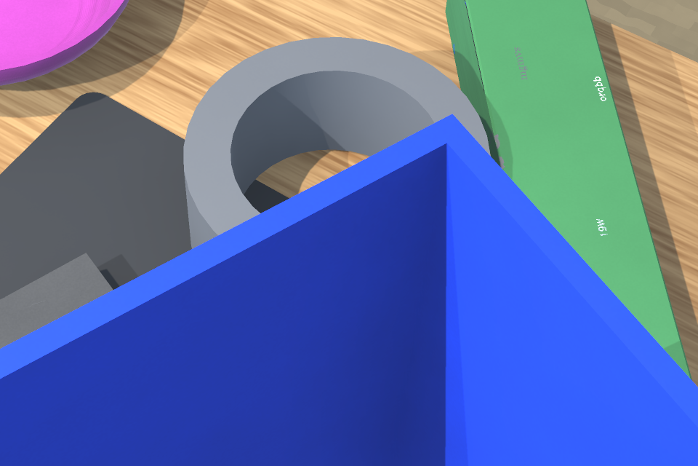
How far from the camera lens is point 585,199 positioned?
19.07 inches

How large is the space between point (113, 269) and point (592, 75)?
7.74 inches

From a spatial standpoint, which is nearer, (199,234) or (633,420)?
(633,420)

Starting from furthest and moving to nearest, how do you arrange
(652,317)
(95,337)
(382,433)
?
(652,317) → (382,433) → (95,337)

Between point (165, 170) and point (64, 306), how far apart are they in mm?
78

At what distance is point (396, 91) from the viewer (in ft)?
1.639

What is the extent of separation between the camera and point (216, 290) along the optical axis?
0.255 metres

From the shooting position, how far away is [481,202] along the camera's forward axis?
26.5 centimetres

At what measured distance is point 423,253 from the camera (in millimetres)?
297

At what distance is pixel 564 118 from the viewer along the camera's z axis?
50.5 centimetres

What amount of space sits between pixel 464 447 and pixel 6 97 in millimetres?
292

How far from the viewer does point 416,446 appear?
0.366 meters

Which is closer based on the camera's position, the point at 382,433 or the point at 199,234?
the point at 382,433

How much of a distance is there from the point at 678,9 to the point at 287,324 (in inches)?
65.38

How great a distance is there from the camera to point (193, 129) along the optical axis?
48.2cm

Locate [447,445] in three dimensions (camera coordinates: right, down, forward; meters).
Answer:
(0.025, 0.054, 0.345)

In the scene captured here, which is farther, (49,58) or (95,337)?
(49,58)

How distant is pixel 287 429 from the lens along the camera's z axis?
1.070ft

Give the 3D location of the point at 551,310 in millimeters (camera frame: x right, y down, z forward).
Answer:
(39, 15, 261)

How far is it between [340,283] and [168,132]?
0.892 ft

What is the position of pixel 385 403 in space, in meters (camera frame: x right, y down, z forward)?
(0.010, 0.044, 0.352)

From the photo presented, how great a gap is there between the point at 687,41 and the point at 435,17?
4.287 ft

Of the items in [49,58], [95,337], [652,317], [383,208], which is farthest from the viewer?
[49,58]
